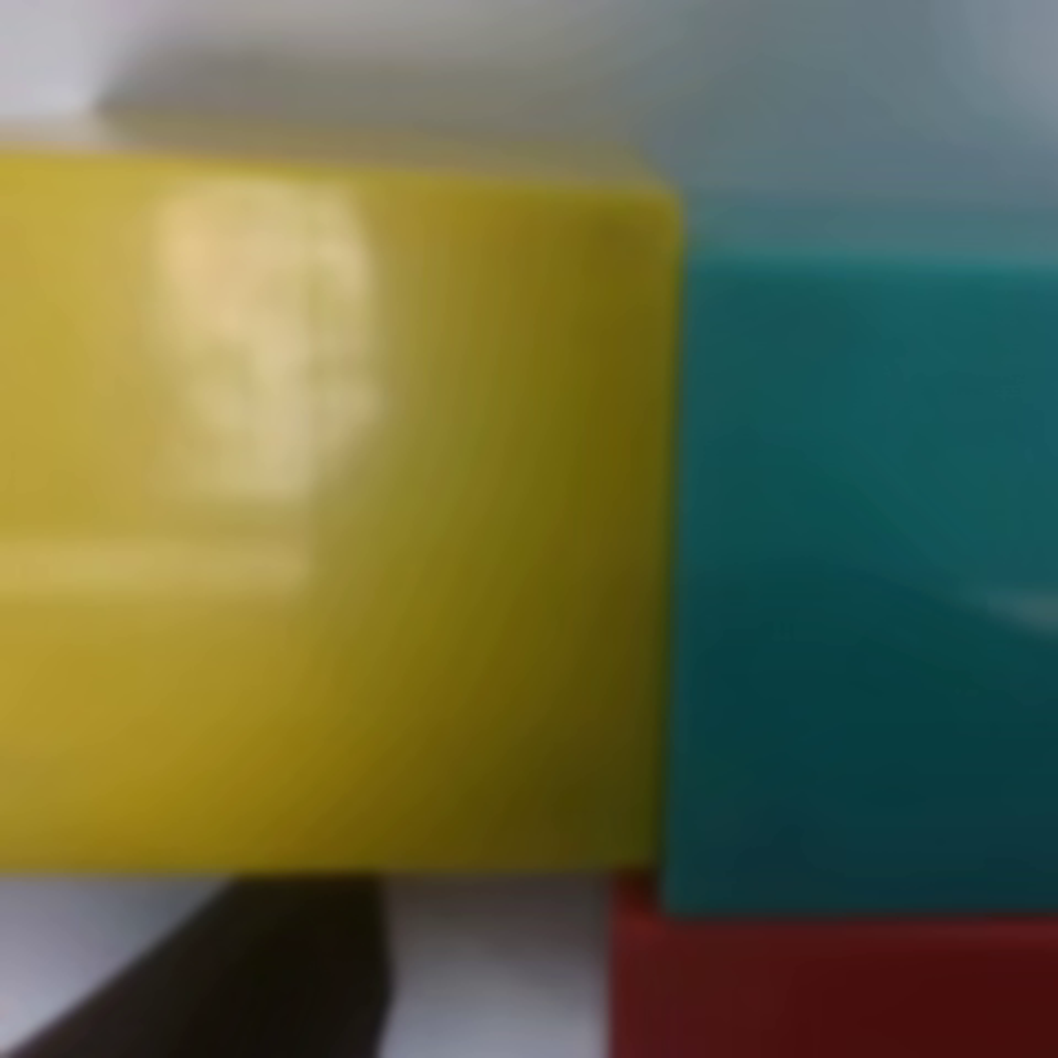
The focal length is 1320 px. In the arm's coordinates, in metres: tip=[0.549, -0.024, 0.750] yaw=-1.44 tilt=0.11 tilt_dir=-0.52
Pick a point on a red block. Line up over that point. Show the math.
Red block: pixel (929, 981)
Going straight down, the gripper lands at: (752, 878)
Gap right in the picture ≈ 0.009 m
Gap up in the picture ≈ 0.008 m (measured in the arm's xy plane; from this camera angle, the point appears below the landing spot)
Picture right, in the arm's axes = (cos(yaw), sin(yaw)) = (cos(-1.44), sin(-1.44)) = (0.130, -0.991)
Picture up, in the arm's axes = (-sin(yaw), cos(yaw)) = (0.991, 0.130)
Move = gap right × picture right + gap up × picture up = 0.009 × (0.130, -0.991) + 0.008 × (0.991, 0.130) = (0.009, -0.008) m
Goal = tip + move = (0.549, -0.024) + (0.009, -0.008) = (0.558, -0.032) m
Distance to move = √(0.009² + (-0.008)²) = 0.012 m
Lined up to begin with (within 0.02 m)? 0.012 < 0.02, so yes
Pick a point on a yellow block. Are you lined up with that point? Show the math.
Yellow block: pixel (333, 510)
Going straight down, the gripper lands at: (752, 878)
Gap right in the picture ≈ -0.029 m
Gap up in the picture ≈ 0.043 m
Picture right, in the arm's axes = (cos(yaw), sin(yaw)) = (cos(-1.44), sin(-1.44)) = (0.130, -0.991)
Picture up, in the arm's axes = (-sin(yaw), cos(yaw)) = (0.991, 0.130)
Move = gap right × picture right + gap up × picture up = -0.029 × (0.130, -0.991) + 0.043 × (0.991, 0.130) = (0.039, 0.034) m
Goal = tip + move = (0.549, -0.024) + (0.039, 0.034) = (0.588, 0.010) m
Distance to move = √(0.039² + 0.034²) = 0.052 m
Lined up (within 0.02 m)? 0.052 ≥ 0.02, so no
